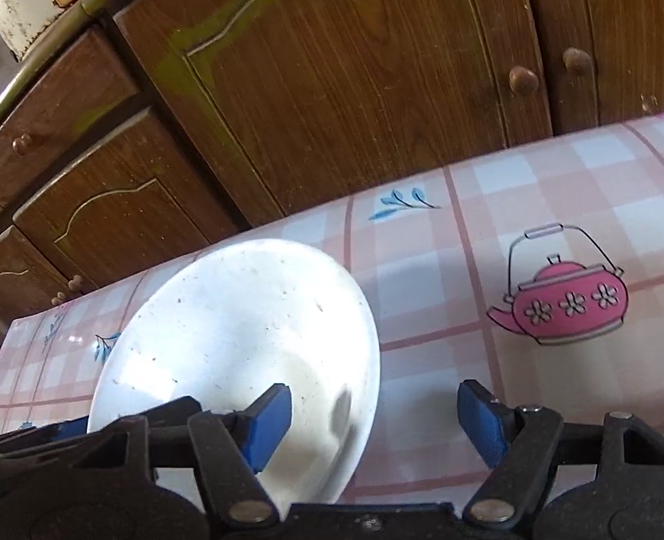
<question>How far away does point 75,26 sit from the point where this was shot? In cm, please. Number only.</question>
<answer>31.6</answer>
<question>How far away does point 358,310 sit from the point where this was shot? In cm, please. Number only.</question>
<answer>14.2</answer>
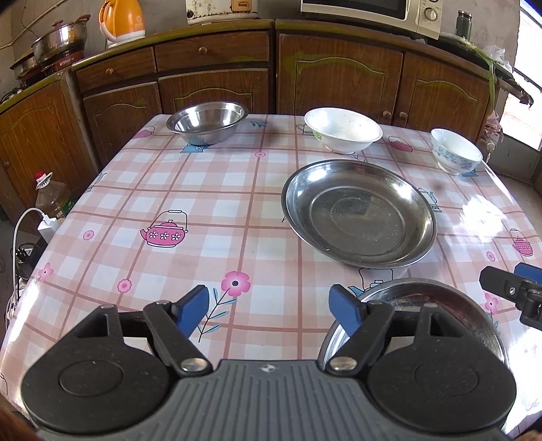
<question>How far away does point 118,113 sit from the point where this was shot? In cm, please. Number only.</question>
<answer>73.9</answer>
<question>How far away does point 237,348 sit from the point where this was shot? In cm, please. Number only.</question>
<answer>21.7</answer>
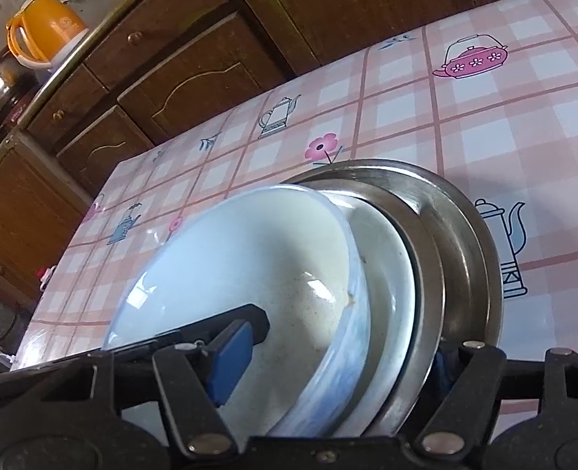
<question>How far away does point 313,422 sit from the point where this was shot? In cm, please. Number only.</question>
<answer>9.6</answer>
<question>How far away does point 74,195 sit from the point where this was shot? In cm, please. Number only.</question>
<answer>106.8</answer>
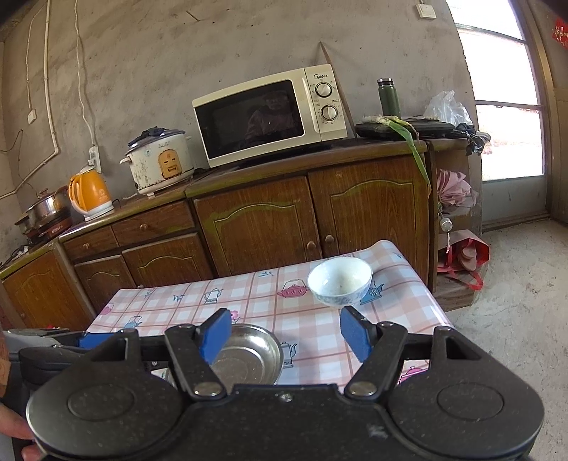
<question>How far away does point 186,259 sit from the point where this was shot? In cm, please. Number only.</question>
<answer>90.8</answer>
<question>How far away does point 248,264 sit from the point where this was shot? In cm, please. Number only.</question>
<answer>88.5</answer>
